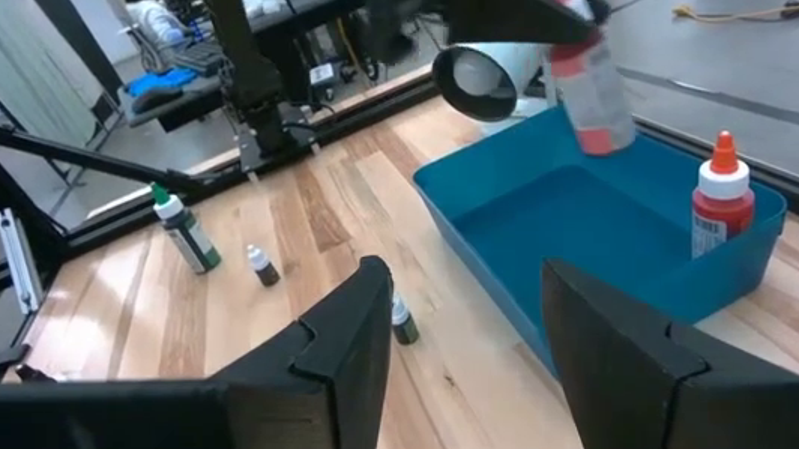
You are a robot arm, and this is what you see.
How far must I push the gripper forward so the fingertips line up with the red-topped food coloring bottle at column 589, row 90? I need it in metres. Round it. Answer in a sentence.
Looking down the gripper's axis, the fingertips are behind the red-topped food coloring bottle at column 589, row 90 by 0.20 metres.

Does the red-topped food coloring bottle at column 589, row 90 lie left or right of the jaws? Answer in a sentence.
With the gripper as reference, the red-topped food coloring bottle at column 589, row 90 sits to the right.

